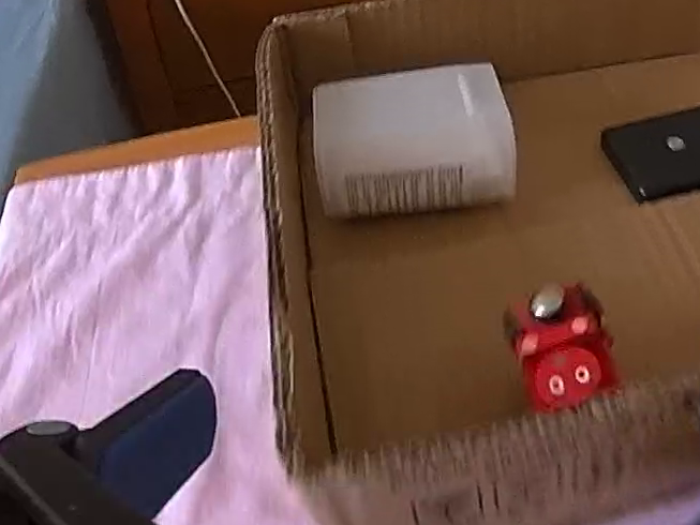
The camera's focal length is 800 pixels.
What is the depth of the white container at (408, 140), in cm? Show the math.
Actual size ≈ 8.1 cm
Opposite edges: (315, 153), (512, 129)
Size in the image = √((512 − 315)² + (153 − 129)²) = 198 px
Distance = focal length × actual size ÷ size in the image = 800 × 8.1 ÷ 198 = 32.7 cm
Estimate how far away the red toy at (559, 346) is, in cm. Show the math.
Actual size ≈ 2.8 cm
Opposite edges: (520, 361), (606, 330)
Size in the image = √((606 − 520)² + (361 − 330)²) = 91 px
Distance = focal length × actual size ÷ size in the image = 800 × 2.8 ÷ 91 = 24.6 cm
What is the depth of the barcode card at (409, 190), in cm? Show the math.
Actual size ≈ 4.8 cm
Opposite edges: (347, 196), (463, 185)
Size in the image = √((463 − 347)² + (196 − 185)²) = 117 px
Distance = focal length × actual size ÷ size in the image = 800 × 4.8 ÷ 117 = 32.8 cm
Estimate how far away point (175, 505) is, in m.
0.26
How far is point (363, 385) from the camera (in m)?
0.28
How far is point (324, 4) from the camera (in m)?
0.90
